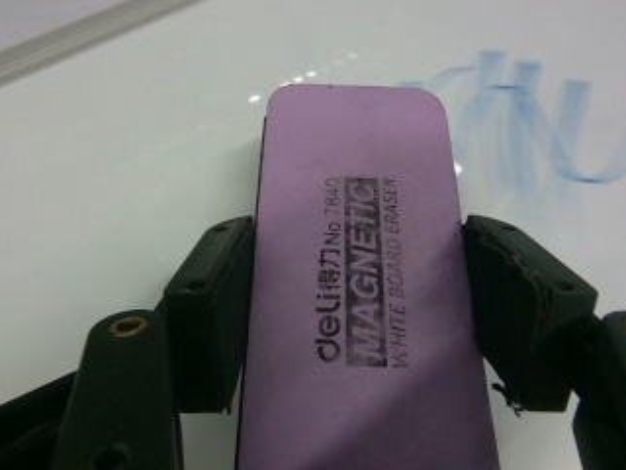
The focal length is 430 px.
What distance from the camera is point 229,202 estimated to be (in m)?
0.14

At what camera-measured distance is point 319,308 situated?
83 mm

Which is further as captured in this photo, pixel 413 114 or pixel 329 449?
pixel 413 114

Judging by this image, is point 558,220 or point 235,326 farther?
point 558,220

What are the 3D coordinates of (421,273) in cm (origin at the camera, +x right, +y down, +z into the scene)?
(2.2, 0.8, 8.7)

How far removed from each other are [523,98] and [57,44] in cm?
18.7

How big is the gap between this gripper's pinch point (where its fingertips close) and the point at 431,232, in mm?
28

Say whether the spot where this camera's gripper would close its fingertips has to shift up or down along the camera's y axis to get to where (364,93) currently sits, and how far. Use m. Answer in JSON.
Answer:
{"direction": "up", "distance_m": 0.043}

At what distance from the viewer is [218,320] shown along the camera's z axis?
7.0 centimetres

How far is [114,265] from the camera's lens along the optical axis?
13.3 centimetres

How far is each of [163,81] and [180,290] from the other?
125mm

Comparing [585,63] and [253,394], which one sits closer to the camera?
[253,394]

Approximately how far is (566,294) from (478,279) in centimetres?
2.0

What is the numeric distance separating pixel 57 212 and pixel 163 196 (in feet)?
0.12

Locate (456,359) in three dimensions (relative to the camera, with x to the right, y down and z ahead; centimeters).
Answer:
(2.7, 2.4, 8.0)

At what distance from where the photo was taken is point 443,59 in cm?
16.6

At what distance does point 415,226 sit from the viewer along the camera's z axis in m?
0.09

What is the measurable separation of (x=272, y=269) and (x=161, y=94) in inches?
4.28

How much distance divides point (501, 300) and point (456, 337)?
0.01 metres

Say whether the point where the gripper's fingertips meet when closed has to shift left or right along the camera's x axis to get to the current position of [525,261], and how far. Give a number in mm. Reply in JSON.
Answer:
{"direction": "right", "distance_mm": 26}

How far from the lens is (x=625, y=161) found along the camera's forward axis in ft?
0.47

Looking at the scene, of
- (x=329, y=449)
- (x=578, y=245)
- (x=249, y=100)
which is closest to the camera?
(x=329, y=449)

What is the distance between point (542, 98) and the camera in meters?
0.16

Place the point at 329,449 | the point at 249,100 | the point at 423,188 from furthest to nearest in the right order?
the point at 249,100 > the point at 423,188 > the point at 329,449

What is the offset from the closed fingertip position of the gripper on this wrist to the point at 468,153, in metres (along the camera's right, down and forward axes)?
(0.043, -0.036, 0.034)

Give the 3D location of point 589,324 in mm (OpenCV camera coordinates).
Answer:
(45, 14, 67)

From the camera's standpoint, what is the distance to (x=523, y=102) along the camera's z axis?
15.6cm
